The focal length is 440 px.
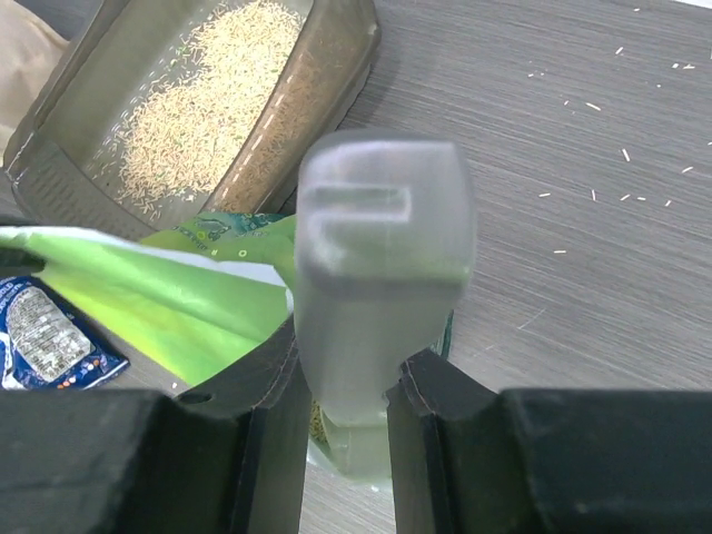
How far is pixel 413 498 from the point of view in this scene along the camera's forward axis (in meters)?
0.073

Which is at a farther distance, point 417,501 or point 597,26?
point 597,26

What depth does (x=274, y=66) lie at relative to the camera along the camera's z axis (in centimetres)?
44.6

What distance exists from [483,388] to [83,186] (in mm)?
428

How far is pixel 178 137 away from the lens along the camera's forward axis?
460 mm

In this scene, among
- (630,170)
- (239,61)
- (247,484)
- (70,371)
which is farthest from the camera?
(239,61)

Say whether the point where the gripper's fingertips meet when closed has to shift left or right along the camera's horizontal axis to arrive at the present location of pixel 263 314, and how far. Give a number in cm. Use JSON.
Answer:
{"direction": "left", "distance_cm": 3.2}

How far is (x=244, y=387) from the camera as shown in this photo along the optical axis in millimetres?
81

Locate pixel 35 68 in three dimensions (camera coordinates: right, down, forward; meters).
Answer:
(-0.341, -0.210, 0.456)

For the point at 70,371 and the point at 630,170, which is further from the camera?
the point at 70,371

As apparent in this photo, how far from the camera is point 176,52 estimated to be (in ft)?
1.573

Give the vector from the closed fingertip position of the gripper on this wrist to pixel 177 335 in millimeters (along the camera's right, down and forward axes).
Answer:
(-72, 11, 31)

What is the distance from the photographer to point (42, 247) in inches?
5.53

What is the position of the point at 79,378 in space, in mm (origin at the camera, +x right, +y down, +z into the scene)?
(-272, 109, 421)

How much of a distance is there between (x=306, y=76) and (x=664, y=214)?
315mm

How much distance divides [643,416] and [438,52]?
17.77 inches

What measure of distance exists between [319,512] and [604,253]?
1.090ft

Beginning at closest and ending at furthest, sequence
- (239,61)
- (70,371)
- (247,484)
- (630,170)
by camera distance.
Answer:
(247,484), (630,170), (70,371), (239,61)

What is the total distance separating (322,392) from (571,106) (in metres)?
0.382

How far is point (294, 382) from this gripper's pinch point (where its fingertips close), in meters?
0.059

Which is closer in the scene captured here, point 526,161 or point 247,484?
point 247,484

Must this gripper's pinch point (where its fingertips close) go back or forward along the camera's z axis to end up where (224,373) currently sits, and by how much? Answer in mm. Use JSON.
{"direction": "back", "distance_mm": 59}

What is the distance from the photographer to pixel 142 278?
0.484 feet

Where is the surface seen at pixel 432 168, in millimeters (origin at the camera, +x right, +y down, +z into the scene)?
(14, -18, 79)

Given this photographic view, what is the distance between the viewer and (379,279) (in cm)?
7.8

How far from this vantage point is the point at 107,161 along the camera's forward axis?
0.475 meters
